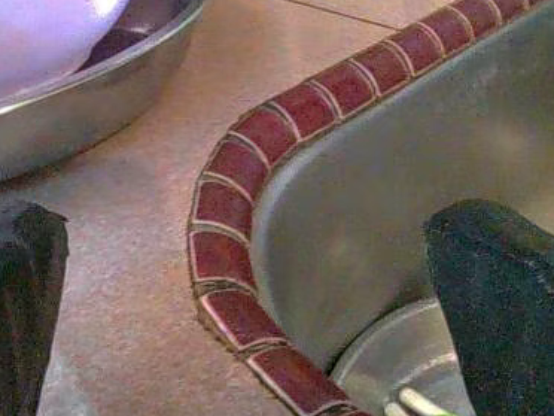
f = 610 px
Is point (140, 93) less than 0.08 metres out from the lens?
no
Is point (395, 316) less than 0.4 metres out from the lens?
yes
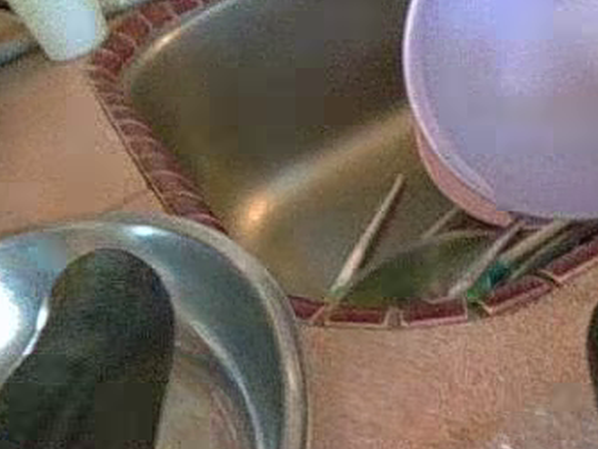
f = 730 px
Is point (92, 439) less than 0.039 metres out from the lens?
no
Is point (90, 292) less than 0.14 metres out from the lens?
yes
